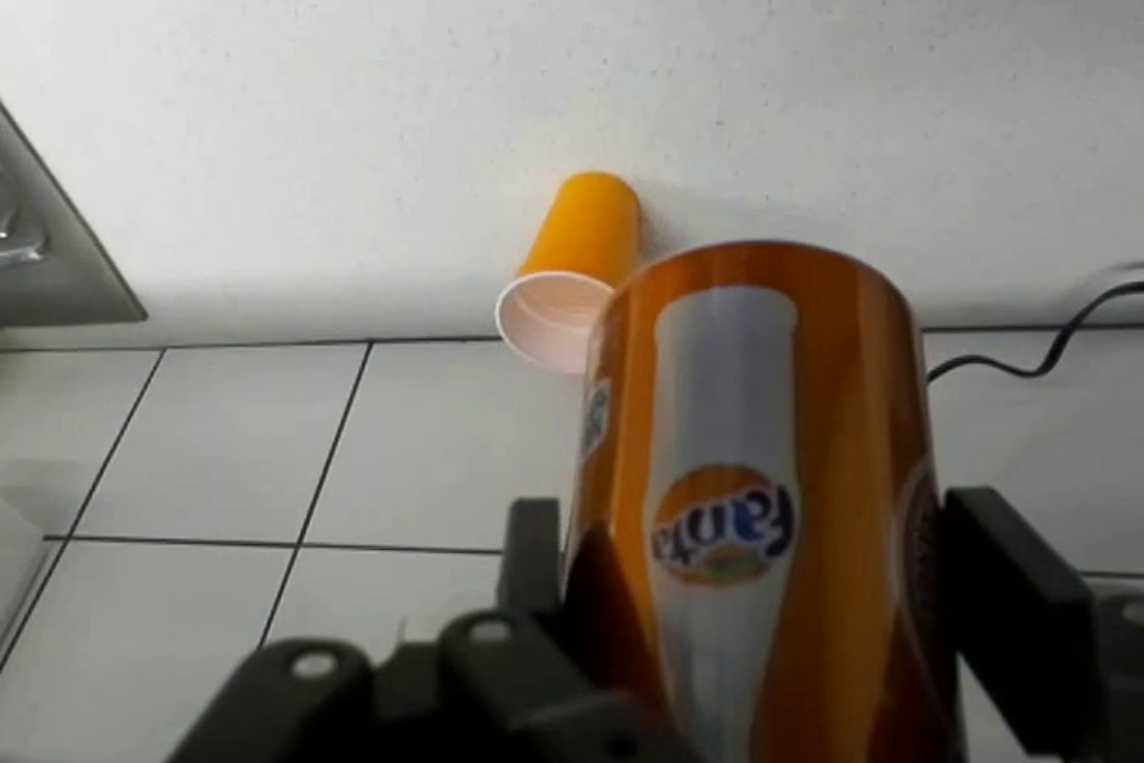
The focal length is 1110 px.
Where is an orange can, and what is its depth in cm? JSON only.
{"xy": [752, 558], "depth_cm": 12.8}
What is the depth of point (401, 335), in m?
0.904
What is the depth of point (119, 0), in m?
0.704
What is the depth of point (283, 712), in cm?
10.9
